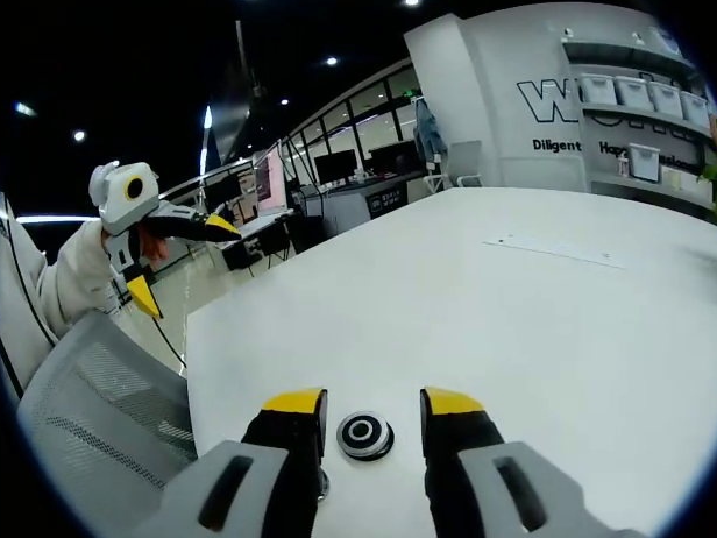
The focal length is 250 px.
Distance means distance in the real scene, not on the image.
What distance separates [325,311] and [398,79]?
391.9cm

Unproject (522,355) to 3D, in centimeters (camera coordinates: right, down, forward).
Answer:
(15.9, 8.4, 19.1)

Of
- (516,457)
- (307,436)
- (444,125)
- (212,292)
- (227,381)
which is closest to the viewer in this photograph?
(516,457)

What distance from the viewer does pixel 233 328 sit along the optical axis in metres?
0.398

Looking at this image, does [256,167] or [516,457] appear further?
[256,167]

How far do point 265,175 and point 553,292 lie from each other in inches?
36.46

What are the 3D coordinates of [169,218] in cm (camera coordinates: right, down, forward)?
(-22.4, -6.1, 22.4)

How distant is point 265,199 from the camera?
0.871 m

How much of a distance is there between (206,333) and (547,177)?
1.296 meters

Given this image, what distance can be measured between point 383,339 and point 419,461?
0.157m

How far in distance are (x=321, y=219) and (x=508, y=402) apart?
262.9 cm

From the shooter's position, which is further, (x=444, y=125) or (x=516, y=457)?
(x=444, y=125)

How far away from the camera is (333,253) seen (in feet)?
2.042

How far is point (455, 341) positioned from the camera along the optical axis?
24.1cm

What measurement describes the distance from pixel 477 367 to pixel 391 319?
13.4 cm

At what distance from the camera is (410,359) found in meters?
0.240

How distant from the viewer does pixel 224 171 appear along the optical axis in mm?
4828

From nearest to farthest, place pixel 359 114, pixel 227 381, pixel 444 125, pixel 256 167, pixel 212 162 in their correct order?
pixel 227 381
pixel 256 167
pixel 444 125
pixel 359 114
pixel 212 162

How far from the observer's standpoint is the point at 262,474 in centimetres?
4.5

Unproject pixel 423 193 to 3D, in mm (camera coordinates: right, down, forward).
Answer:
(676, -795, 2453)

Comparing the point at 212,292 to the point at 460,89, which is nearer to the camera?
the point at 460,89

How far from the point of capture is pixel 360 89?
3.260m

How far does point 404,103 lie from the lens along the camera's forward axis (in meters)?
3.068
